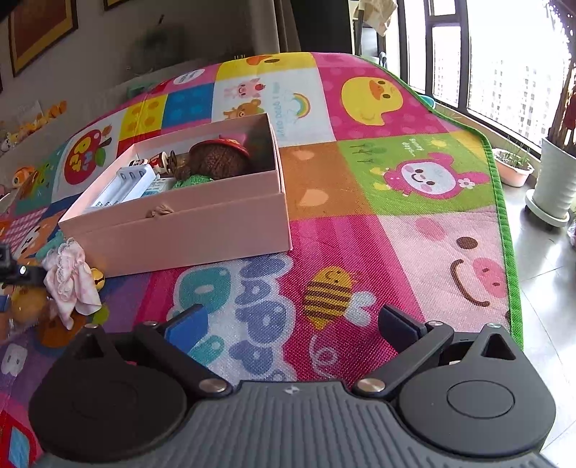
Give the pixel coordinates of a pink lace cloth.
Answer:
(72, 277)

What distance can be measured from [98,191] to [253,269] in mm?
192

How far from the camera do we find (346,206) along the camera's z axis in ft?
0.83

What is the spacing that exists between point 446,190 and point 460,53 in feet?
8.27

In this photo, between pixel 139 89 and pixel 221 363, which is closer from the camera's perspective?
pixel 221 363

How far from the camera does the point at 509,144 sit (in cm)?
138.1

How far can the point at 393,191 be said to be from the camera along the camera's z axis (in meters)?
0.27

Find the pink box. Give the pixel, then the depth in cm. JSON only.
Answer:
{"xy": [198, 230], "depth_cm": 18.6}

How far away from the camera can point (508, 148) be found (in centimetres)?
139.8

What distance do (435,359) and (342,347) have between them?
78mm

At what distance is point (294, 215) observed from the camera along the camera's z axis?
9.70 inches

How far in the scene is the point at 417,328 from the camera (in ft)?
0.31

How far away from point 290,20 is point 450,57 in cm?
223.6

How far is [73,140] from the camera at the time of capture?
0.44 m

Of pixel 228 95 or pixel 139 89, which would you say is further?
pixel 139 89

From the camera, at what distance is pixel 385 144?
36.1cm

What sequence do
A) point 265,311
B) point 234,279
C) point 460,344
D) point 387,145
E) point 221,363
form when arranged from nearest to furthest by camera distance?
point 460,344
point 221,363
point 265,311
point 234,279
point 387,145

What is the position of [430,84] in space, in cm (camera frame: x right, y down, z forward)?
(155.7, -178.4, 235.3)

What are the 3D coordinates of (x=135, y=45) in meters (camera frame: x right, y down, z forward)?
(-0.772, -0.975, 0.889)
